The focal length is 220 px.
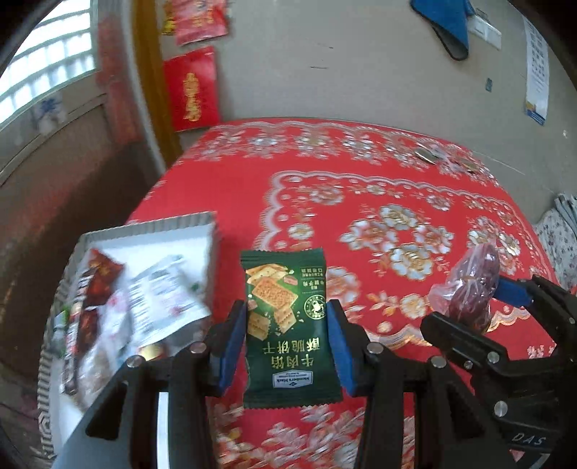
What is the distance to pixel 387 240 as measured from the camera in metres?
0.26

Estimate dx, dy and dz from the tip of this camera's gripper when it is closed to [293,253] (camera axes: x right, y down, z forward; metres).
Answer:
(0.005, -0.031, 0.007)

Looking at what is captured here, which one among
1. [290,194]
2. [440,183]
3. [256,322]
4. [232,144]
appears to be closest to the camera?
[256,322]

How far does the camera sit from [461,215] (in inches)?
11.37

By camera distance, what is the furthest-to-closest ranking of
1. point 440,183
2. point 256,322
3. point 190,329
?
point 440,183 → point 190,329 → point 256,322

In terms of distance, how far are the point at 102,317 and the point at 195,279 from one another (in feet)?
0.40

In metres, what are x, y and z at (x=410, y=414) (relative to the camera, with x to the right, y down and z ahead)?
(0.109, 0.145, 0.129)

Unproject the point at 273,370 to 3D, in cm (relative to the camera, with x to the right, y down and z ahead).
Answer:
(-0.6, 6.6, 10.6)

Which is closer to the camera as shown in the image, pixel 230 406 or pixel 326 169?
pixel 230 406

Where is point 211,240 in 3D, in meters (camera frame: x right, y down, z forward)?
(-0.075, -0.007, 0.216)

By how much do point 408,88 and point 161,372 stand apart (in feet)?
2.44

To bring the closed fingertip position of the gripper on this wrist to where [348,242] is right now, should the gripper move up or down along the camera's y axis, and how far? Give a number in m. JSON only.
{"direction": "up", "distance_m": 0.042}

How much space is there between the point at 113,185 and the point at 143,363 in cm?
59.1

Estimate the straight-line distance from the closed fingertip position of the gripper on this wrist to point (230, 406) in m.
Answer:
0.11

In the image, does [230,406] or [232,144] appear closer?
[230,406]

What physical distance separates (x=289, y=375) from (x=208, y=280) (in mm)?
122

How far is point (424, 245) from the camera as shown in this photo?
0.819 feet

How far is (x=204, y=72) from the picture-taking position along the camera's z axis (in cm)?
45.3

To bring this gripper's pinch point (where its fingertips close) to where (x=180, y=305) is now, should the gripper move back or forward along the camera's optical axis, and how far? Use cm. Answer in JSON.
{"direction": "forward", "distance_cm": 2.8}

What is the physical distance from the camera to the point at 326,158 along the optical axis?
387mm

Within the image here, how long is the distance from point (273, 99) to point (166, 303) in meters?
0.60

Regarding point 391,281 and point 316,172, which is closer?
point 391,281

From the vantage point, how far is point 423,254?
0.24 m

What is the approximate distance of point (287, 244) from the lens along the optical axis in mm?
254

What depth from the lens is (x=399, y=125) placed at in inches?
20.95

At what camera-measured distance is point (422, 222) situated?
0.28 meters

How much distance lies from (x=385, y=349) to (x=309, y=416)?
116 millimetres
